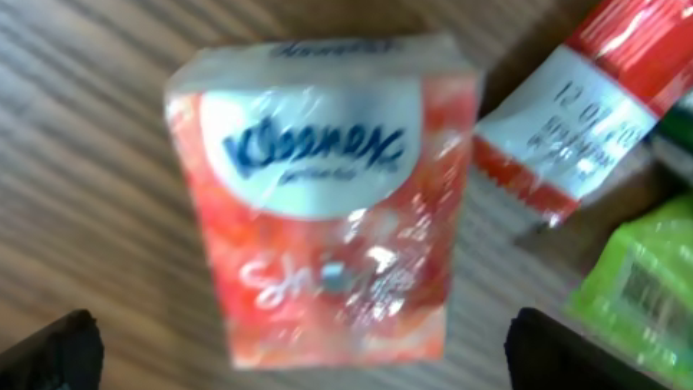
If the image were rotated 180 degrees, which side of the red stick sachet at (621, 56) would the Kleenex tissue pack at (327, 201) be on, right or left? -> right
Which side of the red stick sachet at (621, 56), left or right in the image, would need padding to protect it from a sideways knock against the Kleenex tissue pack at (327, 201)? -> left
